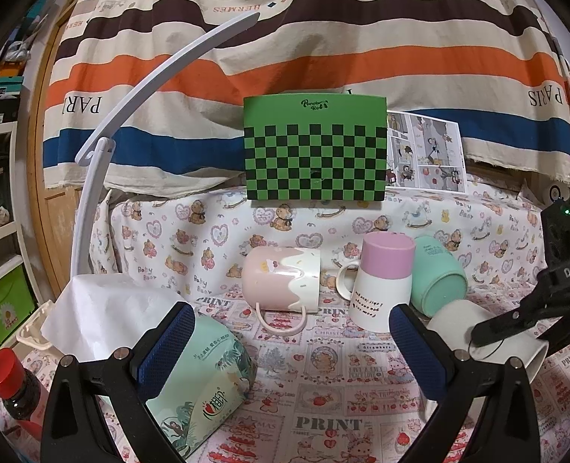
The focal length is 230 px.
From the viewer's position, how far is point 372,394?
0.517 ft

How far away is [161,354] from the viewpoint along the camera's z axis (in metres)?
0.071

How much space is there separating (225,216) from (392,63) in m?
0.415

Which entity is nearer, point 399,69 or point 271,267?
point 271,267

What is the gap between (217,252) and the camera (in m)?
0.326

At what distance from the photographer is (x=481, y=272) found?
29.7cm

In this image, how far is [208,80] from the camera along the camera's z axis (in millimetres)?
289

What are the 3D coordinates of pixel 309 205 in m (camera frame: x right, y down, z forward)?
(0.031, -0.034, 0.296)

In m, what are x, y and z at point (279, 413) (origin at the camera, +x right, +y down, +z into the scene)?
(-0.005, 0.150, 0.147)

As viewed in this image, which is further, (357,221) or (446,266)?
(357,221)

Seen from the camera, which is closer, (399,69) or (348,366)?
(348,366)

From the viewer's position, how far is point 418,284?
0.241 metres

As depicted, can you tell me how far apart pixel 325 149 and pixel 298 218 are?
0.313 feet

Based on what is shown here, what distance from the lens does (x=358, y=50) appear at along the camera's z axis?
324mm

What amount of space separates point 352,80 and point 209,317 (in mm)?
446

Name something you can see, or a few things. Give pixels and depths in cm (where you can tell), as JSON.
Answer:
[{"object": "green checkered board", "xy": [314, 152], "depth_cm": 25.8}, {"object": "patterned cloth", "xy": [329, 418], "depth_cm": 13.9}, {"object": "pink-and-white mug", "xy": [280, 283], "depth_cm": 25.6}, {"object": "pink-topped white cup", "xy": [381, 283], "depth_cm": 23.0}, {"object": "tissue pack", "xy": [194, 385], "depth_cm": 13.2}, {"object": "red-capped bottle", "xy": [14, 385]}]

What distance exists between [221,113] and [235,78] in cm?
6.3

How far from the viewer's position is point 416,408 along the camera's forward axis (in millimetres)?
131
